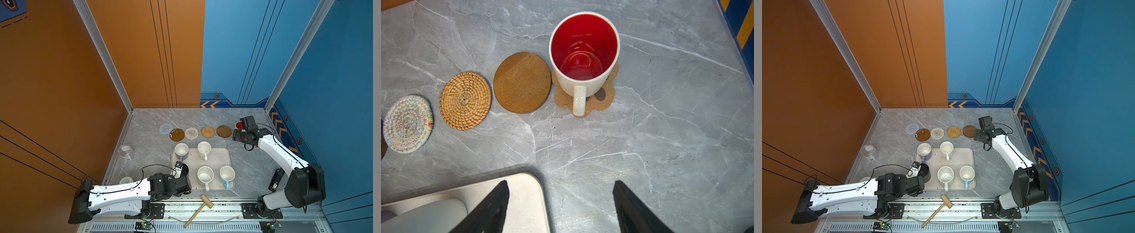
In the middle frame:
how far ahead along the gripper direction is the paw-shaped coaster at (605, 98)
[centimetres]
15.0 centimetres
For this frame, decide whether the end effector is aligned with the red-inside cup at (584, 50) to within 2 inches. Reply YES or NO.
NO
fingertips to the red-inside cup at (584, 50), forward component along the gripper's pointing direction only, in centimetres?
18.0 centimetres
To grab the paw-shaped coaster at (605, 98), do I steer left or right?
right
